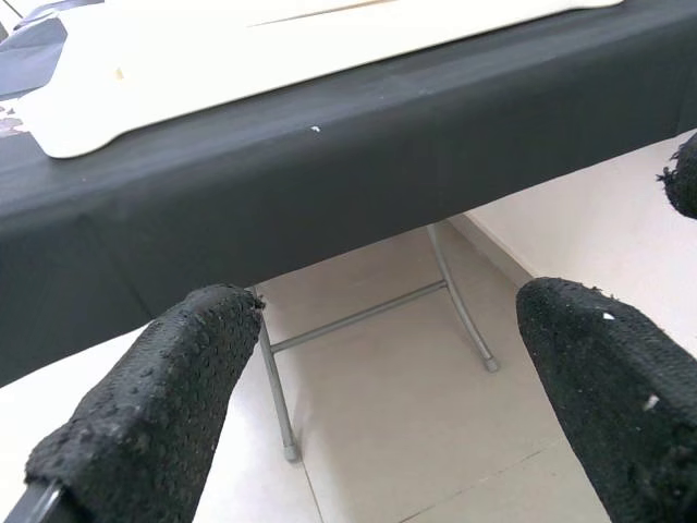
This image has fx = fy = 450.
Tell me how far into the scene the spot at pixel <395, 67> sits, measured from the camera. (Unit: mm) 358 mm, roughly.
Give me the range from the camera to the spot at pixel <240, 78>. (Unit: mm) 328 mm or so.
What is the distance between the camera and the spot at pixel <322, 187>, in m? Somewhere near 0.304 m.
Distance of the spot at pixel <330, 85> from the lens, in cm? I'd say 34.5 cm.
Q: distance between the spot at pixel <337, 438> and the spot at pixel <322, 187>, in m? Looks like 0.639 m.
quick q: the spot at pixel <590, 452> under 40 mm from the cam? no
